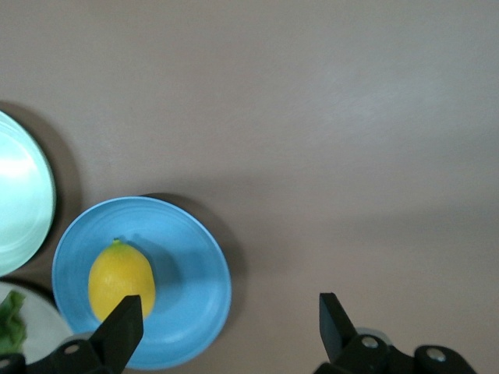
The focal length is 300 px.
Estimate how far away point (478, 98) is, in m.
0.293
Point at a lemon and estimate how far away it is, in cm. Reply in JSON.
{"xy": [120, 280], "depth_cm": 29.3}
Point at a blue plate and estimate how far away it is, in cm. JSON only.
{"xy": [192, 273], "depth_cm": 33.3}
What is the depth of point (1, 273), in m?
0.337
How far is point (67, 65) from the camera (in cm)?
31.3
